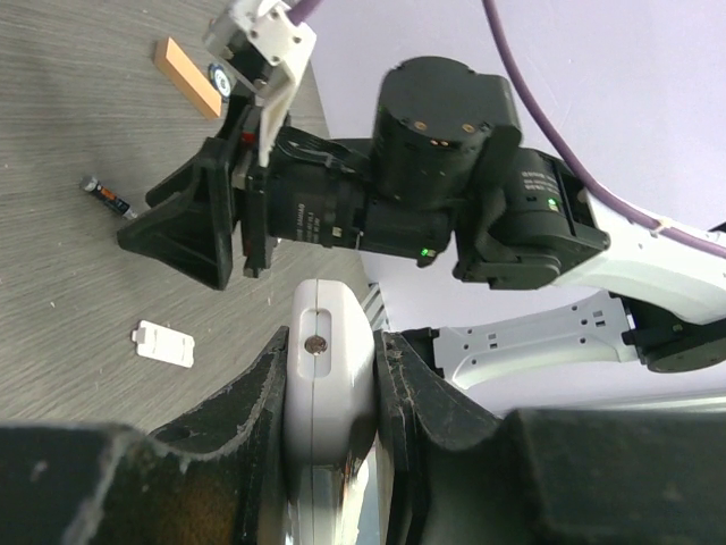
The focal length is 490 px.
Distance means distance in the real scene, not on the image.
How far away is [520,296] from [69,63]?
2.350 feet

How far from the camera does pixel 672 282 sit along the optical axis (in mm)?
351

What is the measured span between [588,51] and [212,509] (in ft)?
2.73

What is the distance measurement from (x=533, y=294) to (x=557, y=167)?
547mm

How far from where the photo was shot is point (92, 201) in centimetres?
31.0

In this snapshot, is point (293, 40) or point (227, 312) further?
point (227, 312)

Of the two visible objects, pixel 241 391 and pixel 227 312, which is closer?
pixel 241 391

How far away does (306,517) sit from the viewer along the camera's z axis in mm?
111

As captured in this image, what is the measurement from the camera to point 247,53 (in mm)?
223

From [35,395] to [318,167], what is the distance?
0.20m

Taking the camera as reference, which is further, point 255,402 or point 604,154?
point 604,154

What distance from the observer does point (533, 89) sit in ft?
2.46

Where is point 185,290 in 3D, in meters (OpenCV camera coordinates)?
(-0.140, 0.014, 0.383)

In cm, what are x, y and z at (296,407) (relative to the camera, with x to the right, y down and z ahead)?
(-1.4, 2.8, 10.1)

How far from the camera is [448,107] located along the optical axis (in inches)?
8.89

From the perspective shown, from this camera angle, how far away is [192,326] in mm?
382

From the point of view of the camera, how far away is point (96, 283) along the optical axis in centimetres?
30.2

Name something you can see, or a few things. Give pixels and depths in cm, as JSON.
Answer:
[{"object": "remote", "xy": [330, 375], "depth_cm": 10.5}]
